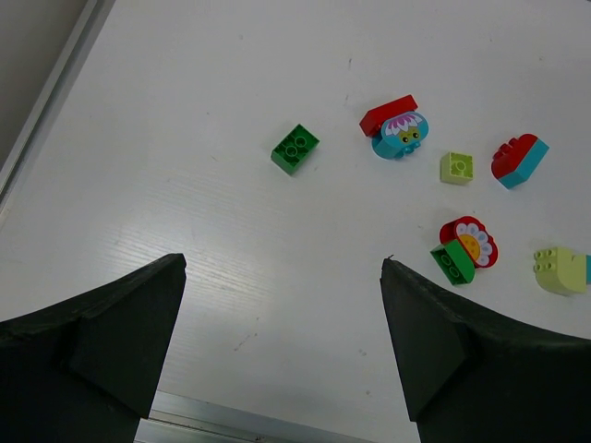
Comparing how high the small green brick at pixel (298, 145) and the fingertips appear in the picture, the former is higher.
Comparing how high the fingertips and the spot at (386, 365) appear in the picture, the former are higher.
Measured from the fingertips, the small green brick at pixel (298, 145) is 287 mm away.
